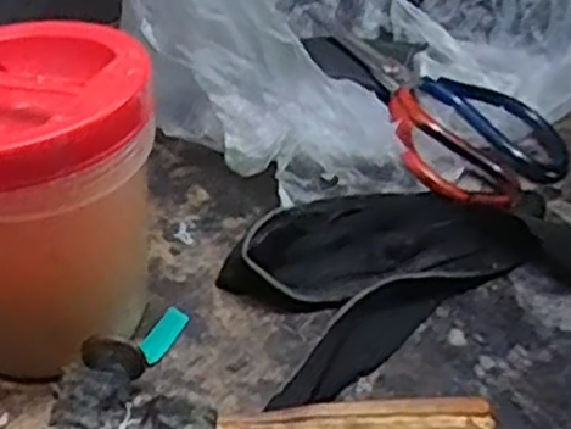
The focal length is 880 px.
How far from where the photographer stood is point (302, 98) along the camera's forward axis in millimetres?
502

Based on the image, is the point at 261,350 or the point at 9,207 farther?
the point at 261,350

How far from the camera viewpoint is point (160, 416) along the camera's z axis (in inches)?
14.72

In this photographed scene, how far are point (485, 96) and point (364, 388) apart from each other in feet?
0.819

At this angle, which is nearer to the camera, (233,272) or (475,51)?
(233,272)

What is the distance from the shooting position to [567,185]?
565 mm

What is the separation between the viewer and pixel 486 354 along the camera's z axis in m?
0.459

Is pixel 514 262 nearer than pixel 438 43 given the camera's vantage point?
Yes

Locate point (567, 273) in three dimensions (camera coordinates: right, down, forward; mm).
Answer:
(151, 32, 498)

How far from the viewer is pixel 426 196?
1.751 ft

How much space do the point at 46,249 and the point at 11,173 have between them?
0.047m

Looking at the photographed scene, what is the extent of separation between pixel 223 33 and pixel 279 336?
0.550 ft

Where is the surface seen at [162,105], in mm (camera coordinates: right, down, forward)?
(-80, -71, 571)

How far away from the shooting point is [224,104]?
0.486m

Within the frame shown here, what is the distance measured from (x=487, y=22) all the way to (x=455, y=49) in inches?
1.91

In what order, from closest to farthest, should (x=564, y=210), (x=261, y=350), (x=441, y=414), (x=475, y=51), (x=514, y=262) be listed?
1. (x=441, y=414)
2. (x=261, y=350)
3. (x=514, y=262)
4. (x=564, y=210)
5. (x=475, y=51)

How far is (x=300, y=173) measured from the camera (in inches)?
20.78

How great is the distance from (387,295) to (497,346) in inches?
2.33

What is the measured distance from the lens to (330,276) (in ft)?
1.609

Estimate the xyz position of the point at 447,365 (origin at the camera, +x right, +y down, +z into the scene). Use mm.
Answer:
(80, 75, 454)

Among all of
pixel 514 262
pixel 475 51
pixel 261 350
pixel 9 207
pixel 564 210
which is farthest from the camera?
pixel 475 51

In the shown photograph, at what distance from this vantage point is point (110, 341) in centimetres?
40.3
